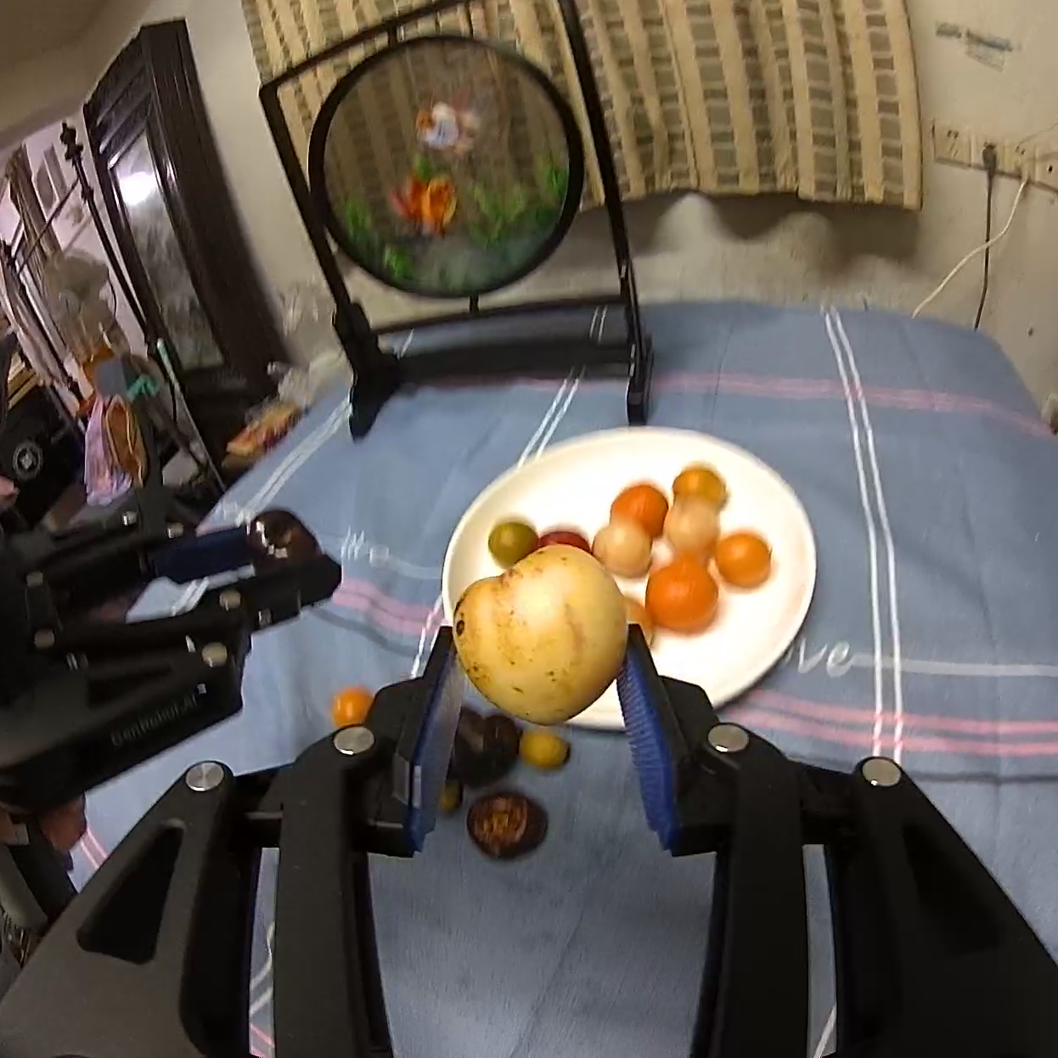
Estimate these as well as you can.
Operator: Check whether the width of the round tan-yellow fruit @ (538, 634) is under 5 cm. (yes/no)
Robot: yes
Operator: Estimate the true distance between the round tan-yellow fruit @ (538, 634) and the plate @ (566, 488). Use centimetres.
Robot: approx. 33.7 cm
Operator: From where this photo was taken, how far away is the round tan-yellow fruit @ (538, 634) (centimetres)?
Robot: approx. 9.8 cm
